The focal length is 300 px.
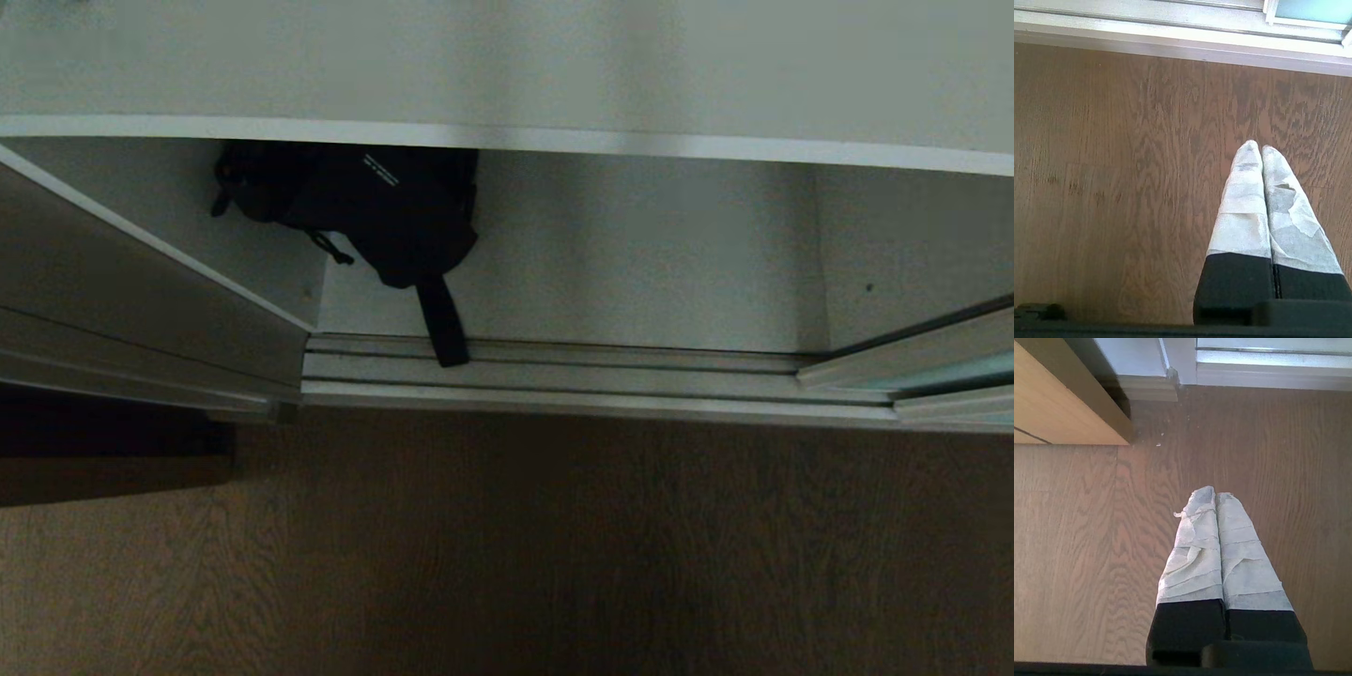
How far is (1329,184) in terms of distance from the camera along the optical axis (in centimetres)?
55.5

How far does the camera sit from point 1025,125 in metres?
0.637

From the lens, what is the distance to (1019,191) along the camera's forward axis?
63.8 centimetres

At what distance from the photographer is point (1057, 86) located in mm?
628

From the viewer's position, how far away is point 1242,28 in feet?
1.650

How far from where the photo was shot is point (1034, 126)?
2.080 ft

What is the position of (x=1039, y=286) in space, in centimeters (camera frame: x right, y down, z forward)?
(-27.4, 22.8, 63.1)

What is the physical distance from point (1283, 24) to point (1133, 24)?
0.254m

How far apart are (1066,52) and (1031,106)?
124 mm

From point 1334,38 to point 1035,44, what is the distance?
1.836ft

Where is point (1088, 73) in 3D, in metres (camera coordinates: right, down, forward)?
(-0.180, -0.186, 0.619)

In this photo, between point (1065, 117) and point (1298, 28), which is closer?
point (1298, 28)

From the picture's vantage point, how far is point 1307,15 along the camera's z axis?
448mm

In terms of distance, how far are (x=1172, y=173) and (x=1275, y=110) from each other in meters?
0.235

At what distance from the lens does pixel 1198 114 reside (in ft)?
1.929

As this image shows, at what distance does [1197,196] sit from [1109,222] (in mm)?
177

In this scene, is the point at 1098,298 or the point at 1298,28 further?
the point at 1098,298

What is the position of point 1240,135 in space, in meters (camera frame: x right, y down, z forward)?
(0.113, -0.065, 0.576)

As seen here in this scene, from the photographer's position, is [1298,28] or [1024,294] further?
[1024,294]

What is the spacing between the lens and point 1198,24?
0.514m

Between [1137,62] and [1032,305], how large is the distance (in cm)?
49.5
